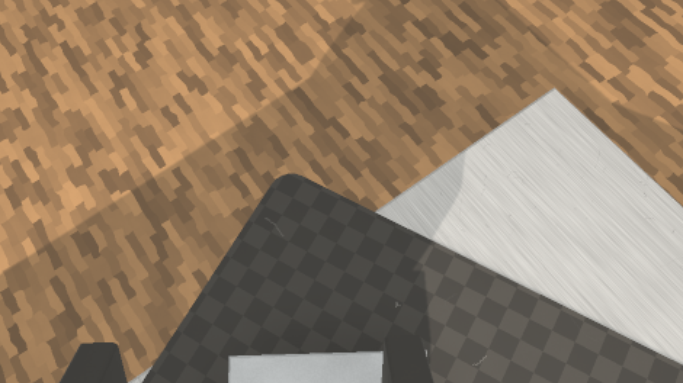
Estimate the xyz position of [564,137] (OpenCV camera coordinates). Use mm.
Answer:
(141, -34, 345)

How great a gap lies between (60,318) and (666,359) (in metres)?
1.150

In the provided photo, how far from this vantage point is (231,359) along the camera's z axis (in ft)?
0.807

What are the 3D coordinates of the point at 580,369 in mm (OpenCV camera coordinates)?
(128, 96, 286)

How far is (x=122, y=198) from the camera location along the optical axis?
1222 millimetres

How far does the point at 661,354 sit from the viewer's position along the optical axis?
28.7cm

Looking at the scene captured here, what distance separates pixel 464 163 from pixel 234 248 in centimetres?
15.3

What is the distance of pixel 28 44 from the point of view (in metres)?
1.419

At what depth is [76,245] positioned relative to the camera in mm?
1179

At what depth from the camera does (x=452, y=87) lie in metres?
1.296

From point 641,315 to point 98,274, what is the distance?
1109 mm

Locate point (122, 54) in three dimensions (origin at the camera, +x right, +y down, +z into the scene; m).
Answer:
(-0.569, -0.356, 1.388)

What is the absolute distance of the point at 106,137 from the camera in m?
1.290

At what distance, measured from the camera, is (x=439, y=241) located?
32.1cm

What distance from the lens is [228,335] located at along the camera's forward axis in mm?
301
